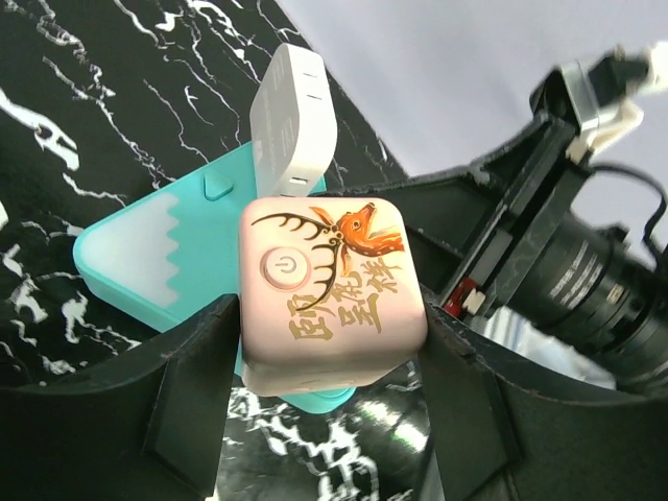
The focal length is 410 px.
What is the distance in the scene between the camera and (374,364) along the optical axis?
0.123 m

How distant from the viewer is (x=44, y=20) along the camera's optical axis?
20.9 centimetres

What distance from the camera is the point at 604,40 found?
30.0 cm

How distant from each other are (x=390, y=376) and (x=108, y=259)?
24.6cm

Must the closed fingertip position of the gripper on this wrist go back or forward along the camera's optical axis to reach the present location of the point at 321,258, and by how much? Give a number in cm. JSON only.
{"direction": "back", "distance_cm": 2.4}

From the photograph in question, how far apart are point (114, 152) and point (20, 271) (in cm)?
7.7

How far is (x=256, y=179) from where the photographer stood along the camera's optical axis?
0.610ft

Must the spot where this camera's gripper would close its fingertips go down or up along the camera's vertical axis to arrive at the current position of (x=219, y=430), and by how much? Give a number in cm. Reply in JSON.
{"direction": "down", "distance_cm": 3.1}

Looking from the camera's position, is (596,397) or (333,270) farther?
(333,270)

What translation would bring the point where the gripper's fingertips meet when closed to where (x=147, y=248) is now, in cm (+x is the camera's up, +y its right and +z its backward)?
(2.2, -7.5, -1.6)

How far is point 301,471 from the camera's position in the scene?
10.55 inches

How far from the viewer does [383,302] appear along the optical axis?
12.4 cm

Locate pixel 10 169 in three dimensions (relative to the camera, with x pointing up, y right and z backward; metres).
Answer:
(0.040, -0.153, -0.189)

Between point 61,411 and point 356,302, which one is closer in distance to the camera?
point 61,411

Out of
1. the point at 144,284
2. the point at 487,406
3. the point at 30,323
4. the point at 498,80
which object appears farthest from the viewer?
the point at 498,80

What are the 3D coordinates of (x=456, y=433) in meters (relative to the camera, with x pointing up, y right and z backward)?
(-0.044, 0.030, -0.099)

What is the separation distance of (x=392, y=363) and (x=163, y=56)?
0.234m

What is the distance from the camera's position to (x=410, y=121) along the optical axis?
39.9 centimetres

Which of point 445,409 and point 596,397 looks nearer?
point 596,397

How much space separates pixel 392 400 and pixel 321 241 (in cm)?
24.8

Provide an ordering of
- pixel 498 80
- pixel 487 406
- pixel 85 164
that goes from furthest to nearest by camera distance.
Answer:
pixel 498 80 > pixel 85 164 > pixel 487 406

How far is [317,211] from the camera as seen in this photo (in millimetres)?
132

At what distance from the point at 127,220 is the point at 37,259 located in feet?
0.206

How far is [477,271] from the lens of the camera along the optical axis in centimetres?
18.4

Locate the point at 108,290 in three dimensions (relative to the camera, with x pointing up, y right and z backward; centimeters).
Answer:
(-1.5, -9.1, -16.2)

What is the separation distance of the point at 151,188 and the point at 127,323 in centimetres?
7.7

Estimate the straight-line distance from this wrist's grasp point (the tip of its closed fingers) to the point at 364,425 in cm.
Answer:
19.9
